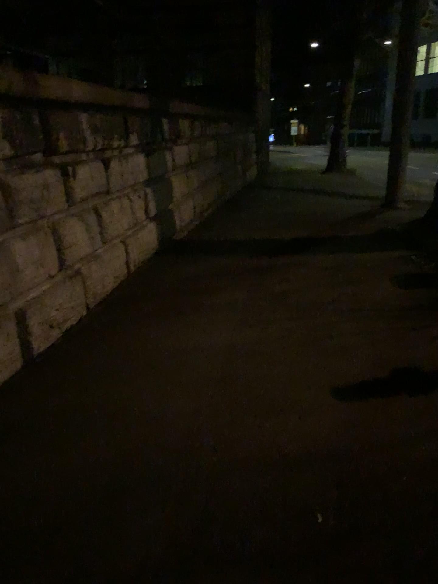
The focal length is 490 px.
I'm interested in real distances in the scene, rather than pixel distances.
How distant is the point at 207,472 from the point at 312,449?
1.80ft

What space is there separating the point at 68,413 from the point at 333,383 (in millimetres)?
1627

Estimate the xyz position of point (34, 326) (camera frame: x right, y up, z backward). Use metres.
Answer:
(-1.33, -0.29, -3.51)

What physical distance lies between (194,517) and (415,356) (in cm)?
215

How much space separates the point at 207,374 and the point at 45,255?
1.57 metres

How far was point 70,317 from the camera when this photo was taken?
410 cm

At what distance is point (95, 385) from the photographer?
123 inches

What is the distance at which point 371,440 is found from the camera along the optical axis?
8.20 ft

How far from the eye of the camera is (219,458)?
7.80 ft

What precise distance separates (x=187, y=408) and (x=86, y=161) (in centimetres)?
275

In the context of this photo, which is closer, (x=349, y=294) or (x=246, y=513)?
(x=246, y=513)

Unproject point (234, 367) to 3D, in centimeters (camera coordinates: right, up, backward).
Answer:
(12, -56, -336)

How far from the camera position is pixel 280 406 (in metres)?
2.85

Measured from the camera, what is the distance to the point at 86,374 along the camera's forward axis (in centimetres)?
328

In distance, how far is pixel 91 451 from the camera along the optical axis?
2436 millimetres

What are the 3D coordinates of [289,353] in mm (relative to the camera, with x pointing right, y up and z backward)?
(524, -498, -3557)

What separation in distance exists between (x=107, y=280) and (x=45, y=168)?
1457mm

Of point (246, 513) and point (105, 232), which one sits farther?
point (105, 232)

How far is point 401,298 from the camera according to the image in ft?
15.4

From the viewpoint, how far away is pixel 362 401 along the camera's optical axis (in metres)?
2.87
